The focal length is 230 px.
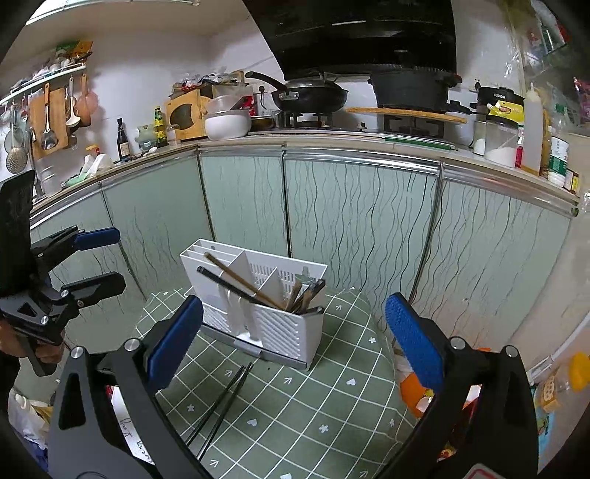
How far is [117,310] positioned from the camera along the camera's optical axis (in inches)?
26.78

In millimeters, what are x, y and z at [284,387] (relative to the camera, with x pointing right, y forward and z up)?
(-13, 317, -253)

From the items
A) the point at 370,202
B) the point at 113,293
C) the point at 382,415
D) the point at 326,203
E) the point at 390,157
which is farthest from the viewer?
the point at 326,203

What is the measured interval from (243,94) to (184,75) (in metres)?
0.43

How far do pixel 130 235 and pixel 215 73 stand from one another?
37.28 inches

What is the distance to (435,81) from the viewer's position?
48.2 cm

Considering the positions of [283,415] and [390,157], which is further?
[390,157]

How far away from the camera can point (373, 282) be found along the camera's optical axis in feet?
2.19

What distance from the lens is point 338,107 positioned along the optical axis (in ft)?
2.63

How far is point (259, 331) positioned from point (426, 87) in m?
0.80

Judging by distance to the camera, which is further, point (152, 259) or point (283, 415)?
point (152, 259)

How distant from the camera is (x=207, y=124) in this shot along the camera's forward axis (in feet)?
2.50

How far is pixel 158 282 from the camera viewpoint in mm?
849

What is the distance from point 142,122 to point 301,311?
1.42 meters

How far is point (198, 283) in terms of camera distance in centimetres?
36.9

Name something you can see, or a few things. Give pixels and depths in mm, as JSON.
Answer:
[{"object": "green patterned mat", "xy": [295, 406], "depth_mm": 284}]

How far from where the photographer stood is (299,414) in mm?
270

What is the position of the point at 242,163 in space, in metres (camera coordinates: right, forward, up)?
(-0.176, 0.759, 0.254)
